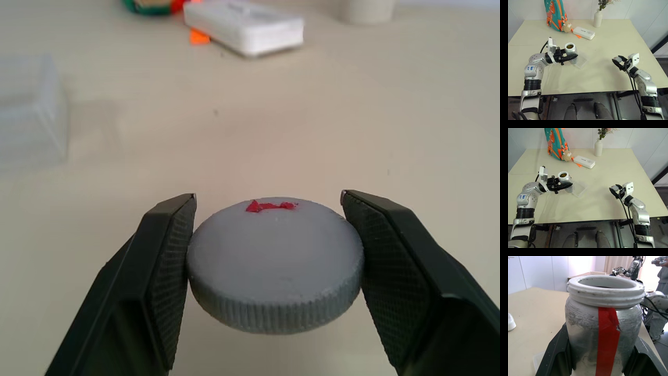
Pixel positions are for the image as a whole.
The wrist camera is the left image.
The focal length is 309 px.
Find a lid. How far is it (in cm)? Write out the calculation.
Pixel: (275, 262)
Edges: (187, 265), (362, 265)
Span in the image = 362 - 187 = 175 px
Physical span ≈ 4.3 cm
Distance from the camera = focal length × physical span / span in the image = 309 × 4.3 / 175 = 7.6 cm
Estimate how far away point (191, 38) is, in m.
0.423
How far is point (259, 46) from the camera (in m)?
0.344
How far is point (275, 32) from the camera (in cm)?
35.0
